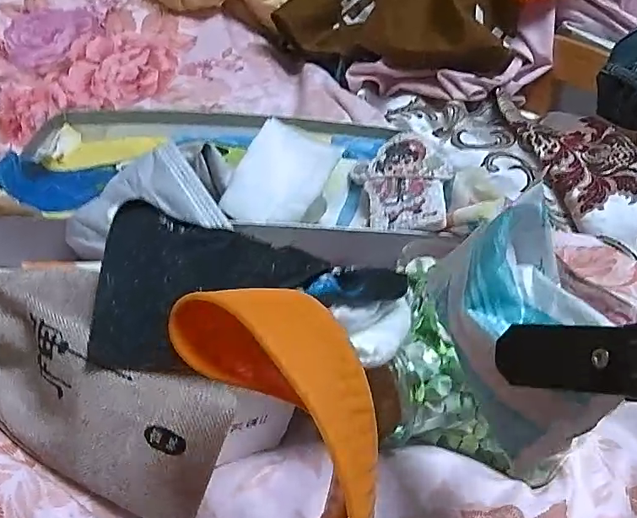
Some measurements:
Input: Work out how far the spot at x=233, y=193 is from the camera's viewpoint. (in cm)
Output: 41.6
Input: Estimate the distance that separates the spot at x=124, y=133 and the spot at x=233, y=193. (in cm)
Output: 24.0
Input: Q: distance between the spot at x=464, y=77 and the spot at x=213, y=131, in cm?
Output: 30.7
